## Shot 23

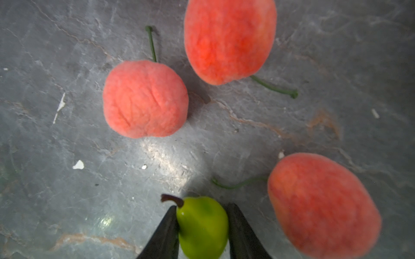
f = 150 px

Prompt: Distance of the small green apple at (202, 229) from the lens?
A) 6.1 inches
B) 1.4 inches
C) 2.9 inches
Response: C) 2.9 inches

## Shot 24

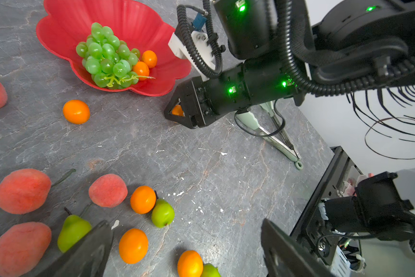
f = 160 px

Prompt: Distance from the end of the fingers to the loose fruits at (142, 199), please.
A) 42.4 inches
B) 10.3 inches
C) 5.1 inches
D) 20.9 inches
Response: C) 5.1 inches

